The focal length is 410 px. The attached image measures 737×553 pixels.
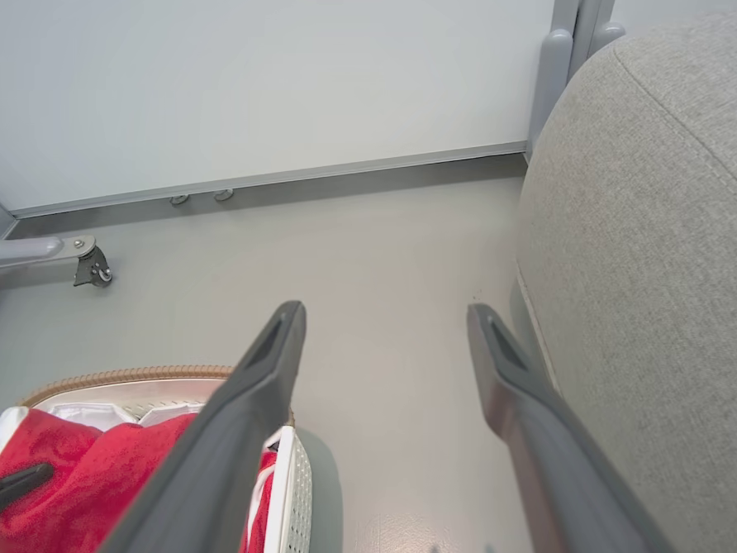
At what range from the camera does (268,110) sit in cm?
59.8

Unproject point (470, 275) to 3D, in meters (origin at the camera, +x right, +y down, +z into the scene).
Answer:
(0.146, -0.001, 0.578)

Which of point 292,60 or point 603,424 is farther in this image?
point 292,60

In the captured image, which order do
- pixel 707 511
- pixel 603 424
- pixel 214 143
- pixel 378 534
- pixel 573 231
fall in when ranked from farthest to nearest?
pixel 214 143 > pixel 378 534 > pixel 573 231 > pixel 603 424 > pixel 707 511

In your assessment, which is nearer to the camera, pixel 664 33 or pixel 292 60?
pixel 664 33

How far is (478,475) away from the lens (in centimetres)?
41.0

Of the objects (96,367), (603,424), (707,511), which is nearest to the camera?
(707,511)

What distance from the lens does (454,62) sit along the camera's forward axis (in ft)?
1.805

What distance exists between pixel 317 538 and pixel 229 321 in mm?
314

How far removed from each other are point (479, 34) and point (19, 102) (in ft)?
2.172

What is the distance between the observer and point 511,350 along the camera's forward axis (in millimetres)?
92

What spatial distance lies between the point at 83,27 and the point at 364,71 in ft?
1.201

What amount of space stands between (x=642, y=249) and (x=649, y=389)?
74 millimetres

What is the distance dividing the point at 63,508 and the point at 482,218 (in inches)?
23.58

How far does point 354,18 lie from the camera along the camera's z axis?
0.509 meters

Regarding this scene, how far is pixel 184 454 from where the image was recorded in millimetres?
67

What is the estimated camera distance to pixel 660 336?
7.80 inches

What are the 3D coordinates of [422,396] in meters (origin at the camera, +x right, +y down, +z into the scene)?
(0.064, 0.141, 0.474)

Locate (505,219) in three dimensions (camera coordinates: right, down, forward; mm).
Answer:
(215, -90, 637)

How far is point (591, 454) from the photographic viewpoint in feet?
0.216

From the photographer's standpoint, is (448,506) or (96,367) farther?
(96,367)

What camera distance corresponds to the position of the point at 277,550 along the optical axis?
0.833 feet

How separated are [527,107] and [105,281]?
2.379 feet
